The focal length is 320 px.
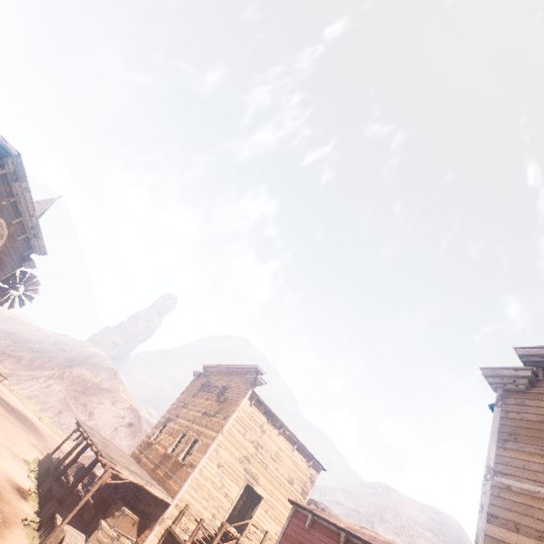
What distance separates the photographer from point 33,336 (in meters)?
70.2

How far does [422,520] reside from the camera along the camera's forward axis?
7792cm

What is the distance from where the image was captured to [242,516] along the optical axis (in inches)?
912

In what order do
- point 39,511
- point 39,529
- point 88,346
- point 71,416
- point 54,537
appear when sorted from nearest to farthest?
point 54,537
point 39,529
point 39,511
point 71,416
point 88,346

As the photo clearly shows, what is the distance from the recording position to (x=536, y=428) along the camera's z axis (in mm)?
8046

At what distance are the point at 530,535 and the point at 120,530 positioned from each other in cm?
1669

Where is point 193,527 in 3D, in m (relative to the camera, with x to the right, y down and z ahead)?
(-4.15, 13.46, 16.66)

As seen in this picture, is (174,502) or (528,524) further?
(174,502)

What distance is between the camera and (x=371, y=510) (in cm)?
7729

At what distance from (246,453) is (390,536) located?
240 feet

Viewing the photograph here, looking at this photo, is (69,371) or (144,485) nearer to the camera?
(144,485)

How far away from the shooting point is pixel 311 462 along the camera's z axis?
21.8 meters

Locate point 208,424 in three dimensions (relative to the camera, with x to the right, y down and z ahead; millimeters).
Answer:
(-4142, 9842, 20388)

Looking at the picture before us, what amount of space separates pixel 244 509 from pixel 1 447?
17.2 m

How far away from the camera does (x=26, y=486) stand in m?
18.2

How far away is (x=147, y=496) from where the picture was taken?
60.1ft

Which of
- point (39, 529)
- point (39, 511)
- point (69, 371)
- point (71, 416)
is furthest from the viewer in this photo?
point (69, 371)

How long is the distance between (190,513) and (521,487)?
14834mm

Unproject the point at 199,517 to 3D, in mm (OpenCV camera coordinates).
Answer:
(-3911, 13174, 16961)

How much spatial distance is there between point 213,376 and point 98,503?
1060 centimetres

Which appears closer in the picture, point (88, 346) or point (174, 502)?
point (174, 502)

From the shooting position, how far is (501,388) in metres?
9.35

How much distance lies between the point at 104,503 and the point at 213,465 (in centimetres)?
624
